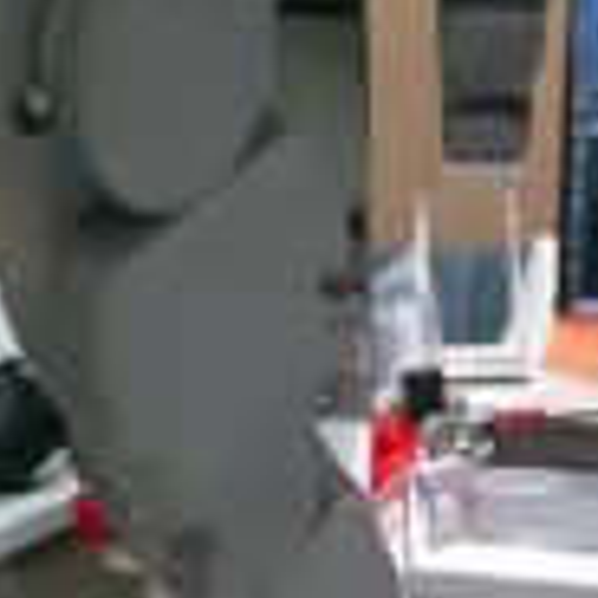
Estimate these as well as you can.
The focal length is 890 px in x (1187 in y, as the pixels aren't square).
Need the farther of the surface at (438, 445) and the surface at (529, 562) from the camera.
Given the surface at (438, 445) and the surface at (529, 562), the farther one from the lens is the surface at (438, 445).
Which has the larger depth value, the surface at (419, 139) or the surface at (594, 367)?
As for the surface at (419, 139) and the surface at (594, 367), the farther away is the surface at (419, 139).
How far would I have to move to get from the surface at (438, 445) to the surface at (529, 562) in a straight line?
Straight-line distance, the surface at (438, 445) to the surface at (529, 562): 65.1cm.
